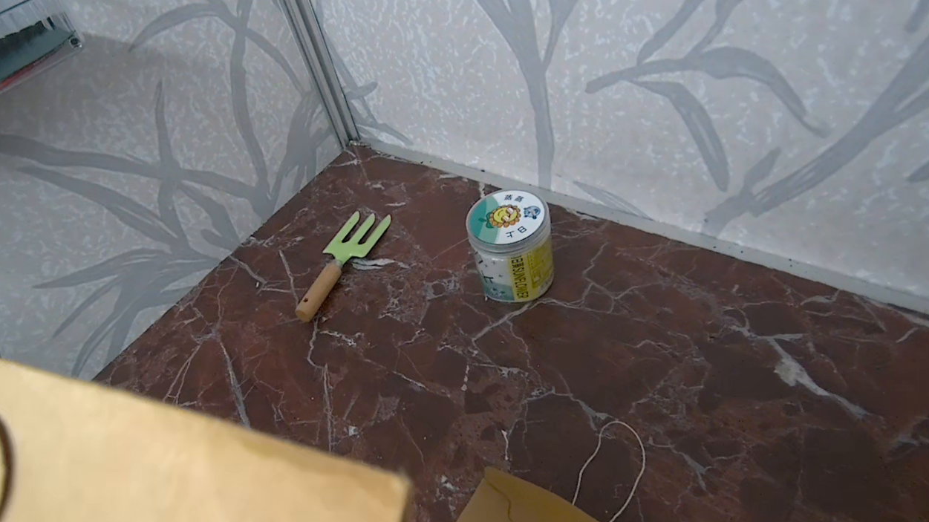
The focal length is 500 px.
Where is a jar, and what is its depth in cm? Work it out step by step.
Pixel: (506, 221)
Edge pixels: (473, 249), (550, 242)
Apparent size = sqrt((550 - 473)^2 + (249 - 242)^2) = 77 px
True size: about 7.7 cm
Depth = focal length * true size / apparent size = 500 * 7.7 / 77 = 50.0 cm
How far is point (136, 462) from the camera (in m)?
0.075
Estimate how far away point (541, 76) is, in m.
0.577
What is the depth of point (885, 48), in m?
0.368
